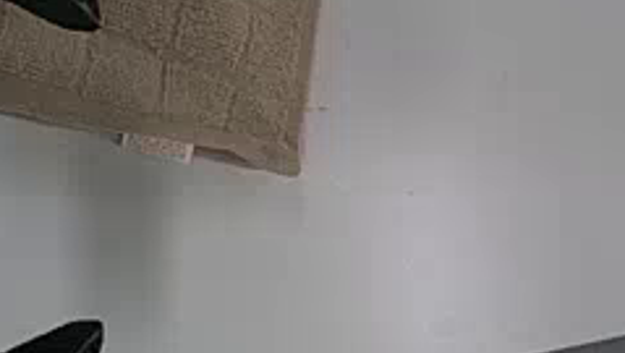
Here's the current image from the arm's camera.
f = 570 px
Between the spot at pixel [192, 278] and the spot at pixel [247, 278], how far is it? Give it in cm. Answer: Around 2.4 cm, point to point.
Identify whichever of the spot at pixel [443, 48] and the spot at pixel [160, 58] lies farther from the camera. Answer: The spot at pixel [443, 48], it's more distant.
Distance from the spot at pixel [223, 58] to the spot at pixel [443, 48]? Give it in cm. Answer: Estimated: 11.6 cm.
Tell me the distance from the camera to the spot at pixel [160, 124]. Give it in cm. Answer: Roughly 22.9 cm from the viewpoint.
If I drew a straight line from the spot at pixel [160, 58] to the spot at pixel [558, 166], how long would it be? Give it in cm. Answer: Straight line: 22.8 cm.
